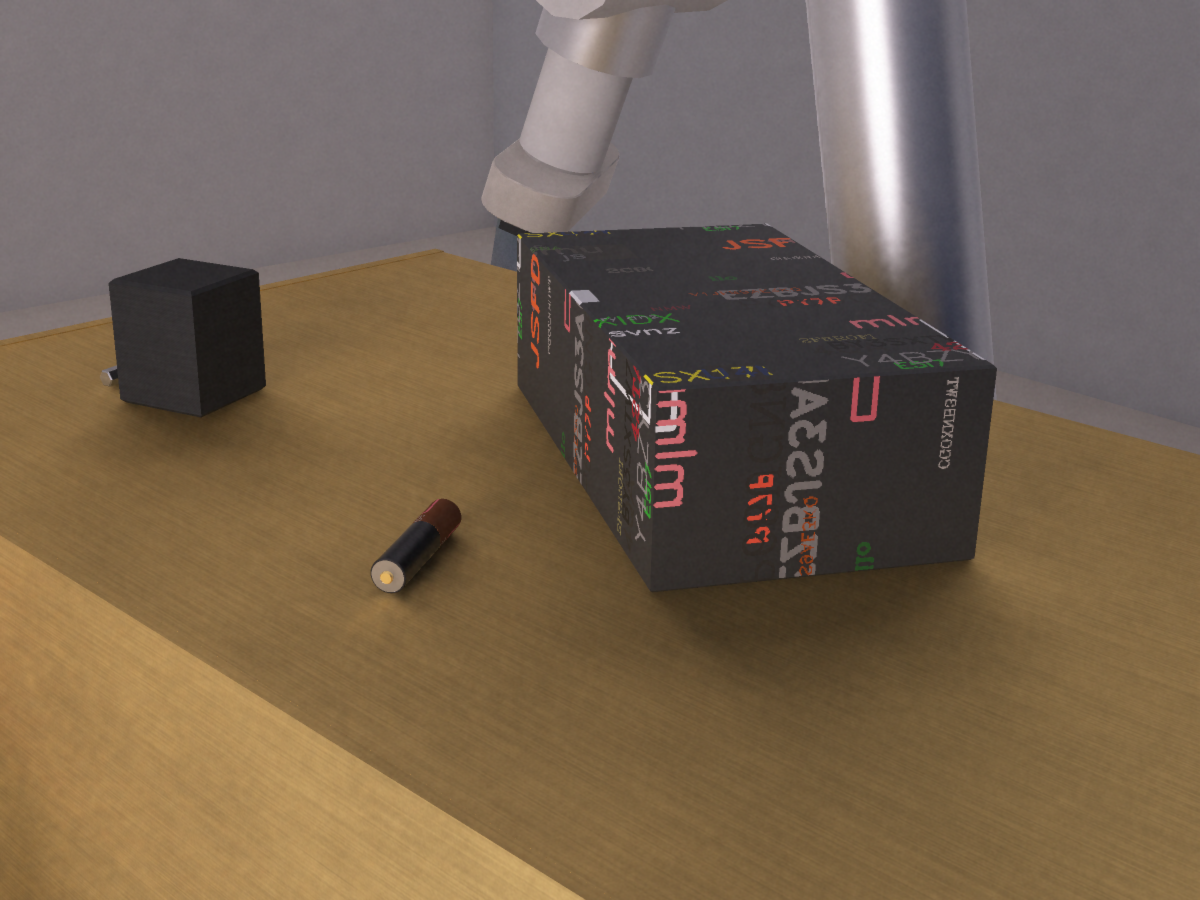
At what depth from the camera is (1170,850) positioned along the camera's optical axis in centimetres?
31.1

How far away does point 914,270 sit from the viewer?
664 millimetres

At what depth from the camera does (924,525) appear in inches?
16.96

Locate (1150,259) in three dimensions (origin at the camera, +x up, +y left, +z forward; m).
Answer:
(0.408, -1.180, 3.243)

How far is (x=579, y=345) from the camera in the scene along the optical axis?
474 mm

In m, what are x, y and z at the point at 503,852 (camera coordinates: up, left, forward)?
(-0.082, 0.020, 0.308)

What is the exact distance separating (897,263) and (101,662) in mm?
391

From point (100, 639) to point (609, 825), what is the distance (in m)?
0.173

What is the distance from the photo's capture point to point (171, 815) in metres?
0.412

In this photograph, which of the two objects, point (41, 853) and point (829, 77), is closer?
point (41, 853)

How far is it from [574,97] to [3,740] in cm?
48.3

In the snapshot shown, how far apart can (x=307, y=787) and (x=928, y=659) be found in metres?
0.157

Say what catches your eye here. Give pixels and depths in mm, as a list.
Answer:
- battery (415, 546): 420 mm

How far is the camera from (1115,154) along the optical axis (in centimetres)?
324.7

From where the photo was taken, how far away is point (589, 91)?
0.828m

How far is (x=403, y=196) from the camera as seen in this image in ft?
15.233

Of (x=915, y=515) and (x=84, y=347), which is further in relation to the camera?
(x=84, y=347)

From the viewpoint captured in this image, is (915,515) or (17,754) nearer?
(915,515)
